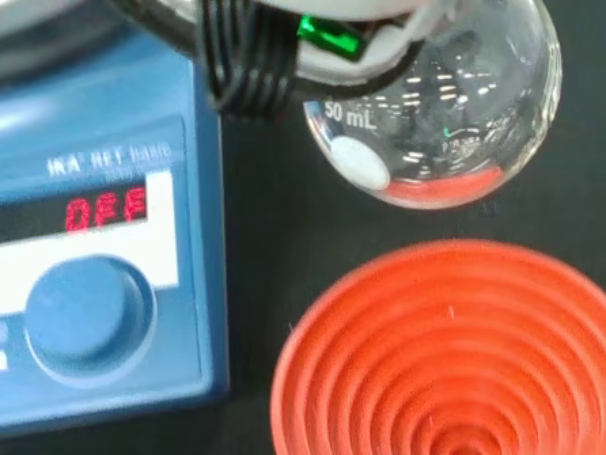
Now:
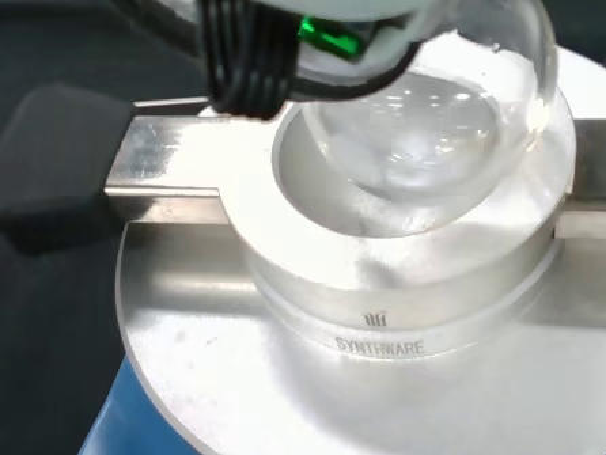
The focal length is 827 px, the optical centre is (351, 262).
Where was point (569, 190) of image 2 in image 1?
out of view
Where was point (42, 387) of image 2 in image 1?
out of view
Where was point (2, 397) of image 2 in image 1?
out of view
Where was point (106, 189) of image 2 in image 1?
out of view
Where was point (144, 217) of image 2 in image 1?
out of view
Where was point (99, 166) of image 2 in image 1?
out of view
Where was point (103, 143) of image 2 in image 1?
out of view
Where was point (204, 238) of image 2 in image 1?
out of view
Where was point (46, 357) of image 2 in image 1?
out of view
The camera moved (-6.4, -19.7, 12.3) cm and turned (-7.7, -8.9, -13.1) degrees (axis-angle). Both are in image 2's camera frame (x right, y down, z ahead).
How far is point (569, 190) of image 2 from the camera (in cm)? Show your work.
Match in image 1: out of view, so can't triangulate
Depth ≈ 17.5 cm
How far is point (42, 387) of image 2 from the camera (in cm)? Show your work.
Match in image 1: out of view, so can't triangulate
Depth ≈ 28.0 cm
